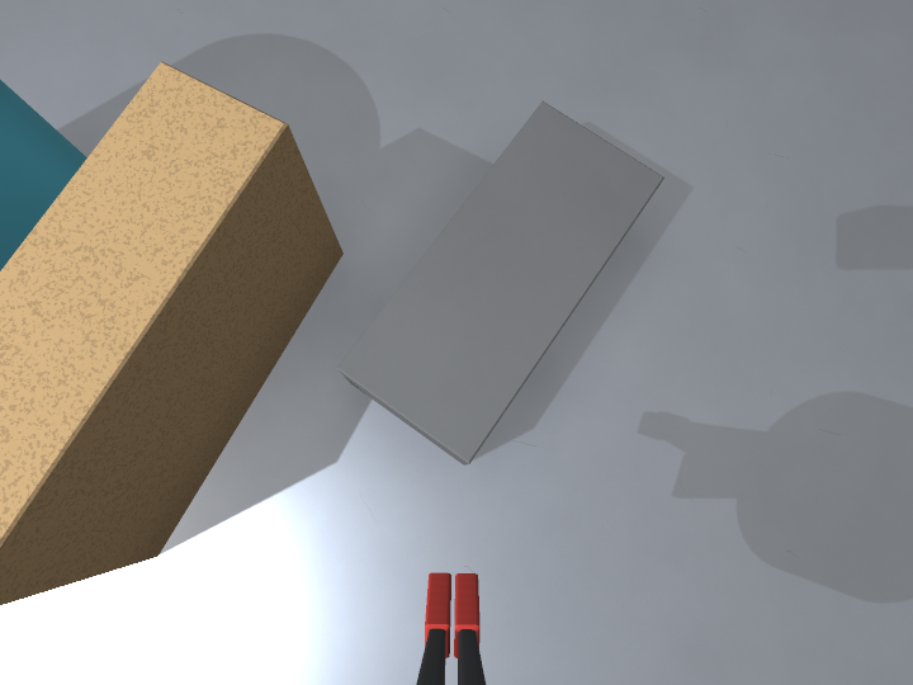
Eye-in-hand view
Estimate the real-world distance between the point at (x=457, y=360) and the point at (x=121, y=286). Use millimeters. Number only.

123

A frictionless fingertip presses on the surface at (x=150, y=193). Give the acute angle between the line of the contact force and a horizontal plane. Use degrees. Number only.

90

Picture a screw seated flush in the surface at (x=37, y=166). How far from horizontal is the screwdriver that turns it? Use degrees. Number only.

0

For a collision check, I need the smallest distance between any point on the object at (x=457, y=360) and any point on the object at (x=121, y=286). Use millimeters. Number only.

38

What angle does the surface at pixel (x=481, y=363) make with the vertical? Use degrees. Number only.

90

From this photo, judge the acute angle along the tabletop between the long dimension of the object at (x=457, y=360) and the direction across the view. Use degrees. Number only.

55

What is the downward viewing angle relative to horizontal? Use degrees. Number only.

77

